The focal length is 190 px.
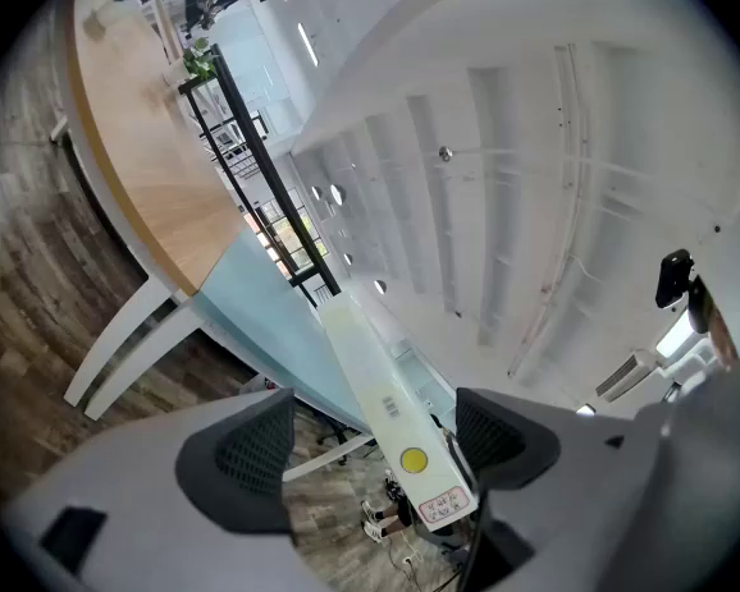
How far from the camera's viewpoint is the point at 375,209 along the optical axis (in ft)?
18.78

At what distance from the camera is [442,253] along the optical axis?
4.66 metres

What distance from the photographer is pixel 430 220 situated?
4.34 metres

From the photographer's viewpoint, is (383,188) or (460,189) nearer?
(460,189)

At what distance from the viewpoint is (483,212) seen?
3072mm

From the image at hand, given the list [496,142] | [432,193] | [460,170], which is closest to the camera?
[496,142]

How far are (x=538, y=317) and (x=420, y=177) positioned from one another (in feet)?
12.39

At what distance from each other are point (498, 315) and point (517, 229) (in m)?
2.21

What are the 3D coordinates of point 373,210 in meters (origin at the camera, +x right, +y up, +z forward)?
(0.086, 2.728, 5.867)

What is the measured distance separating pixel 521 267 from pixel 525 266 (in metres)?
0.10

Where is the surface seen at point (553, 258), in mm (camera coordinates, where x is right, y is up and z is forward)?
(2695, 576, 2158)

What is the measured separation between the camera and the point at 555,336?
9.117 feet

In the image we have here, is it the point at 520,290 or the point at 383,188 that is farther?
the point at 383,188

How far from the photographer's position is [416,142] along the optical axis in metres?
3.28

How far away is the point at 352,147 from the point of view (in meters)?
4.75

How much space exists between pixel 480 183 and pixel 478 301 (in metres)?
2.80

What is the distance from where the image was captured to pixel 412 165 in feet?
12.31

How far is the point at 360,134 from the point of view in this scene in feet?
14.03

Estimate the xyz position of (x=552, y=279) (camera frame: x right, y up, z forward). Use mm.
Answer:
(2835, 286, 2314)

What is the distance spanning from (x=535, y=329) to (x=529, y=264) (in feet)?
4.39

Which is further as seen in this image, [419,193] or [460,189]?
[419,193]

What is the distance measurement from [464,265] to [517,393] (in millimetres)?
4333

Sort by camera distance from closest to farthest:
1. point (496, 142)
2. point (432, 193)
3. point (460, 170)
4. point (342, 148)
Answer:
point (496, 142), point (460, 170), point (432, 193), point (342, 148)
